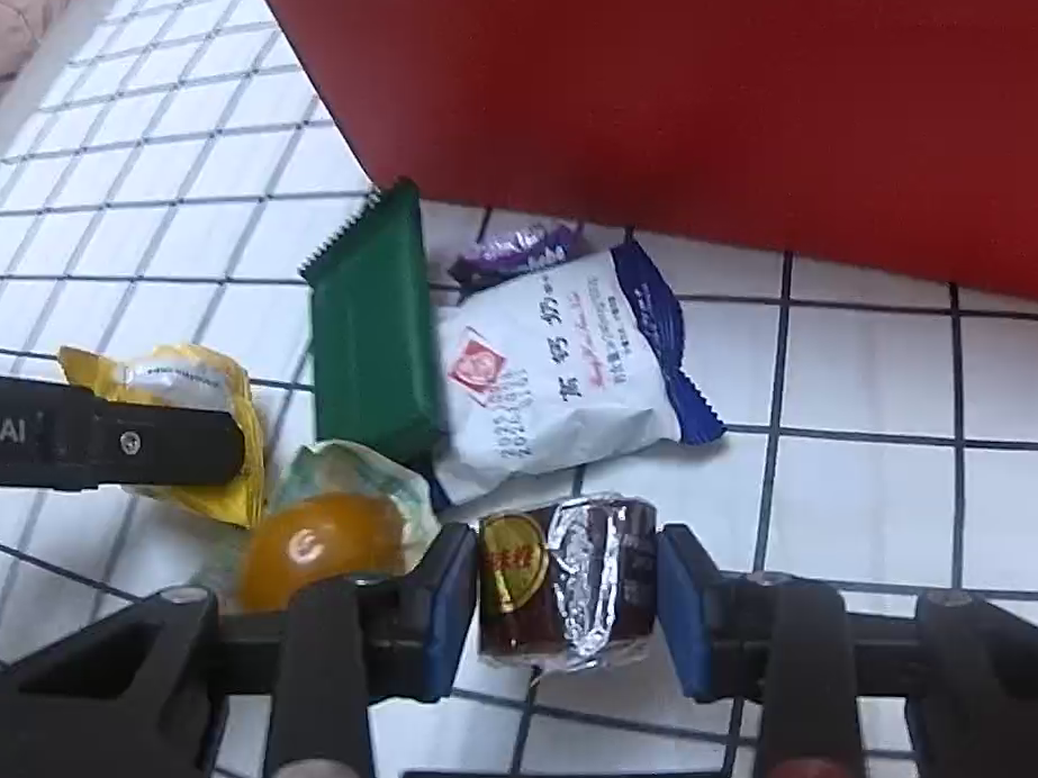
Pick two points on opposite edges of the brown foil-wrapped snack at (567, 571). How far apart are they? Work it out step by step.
True span ≈ 2.8 cm
Edges: (567, 499), (567, 670)
Span in pixels = 670 − 499 = 171 px
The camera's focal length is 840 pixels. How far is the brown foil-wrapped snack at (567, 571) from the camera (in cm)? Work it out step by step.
Depth = focal length × true span / span in pixels = 840 × 2.8 / 171 = 13.8 cm
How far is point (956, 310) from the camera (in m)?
0.21
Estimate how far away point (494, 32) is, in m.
0.19
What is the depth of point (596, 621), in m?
0.13
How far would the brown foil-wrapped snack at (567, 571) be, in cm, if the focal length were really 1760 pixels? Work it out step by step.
Depth = focal length × true span / span in pixels = 1760 × 2.8 / 171 = 28.8 cm
